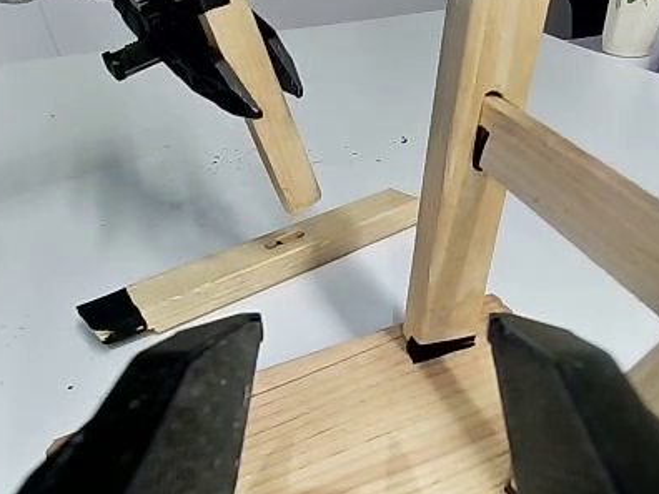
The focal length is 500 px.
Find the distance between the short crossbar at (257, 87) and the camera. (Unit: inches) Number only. 11.1
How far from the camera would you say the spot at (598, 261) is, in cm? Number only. 14.7
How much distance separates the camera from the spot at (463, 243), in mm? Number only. 212
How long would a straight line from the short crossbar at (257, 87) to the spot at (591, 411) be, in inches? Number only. 10.0
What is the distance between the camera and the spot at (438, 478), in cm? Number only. 18.3
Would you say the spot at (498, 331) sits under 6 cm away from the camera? no
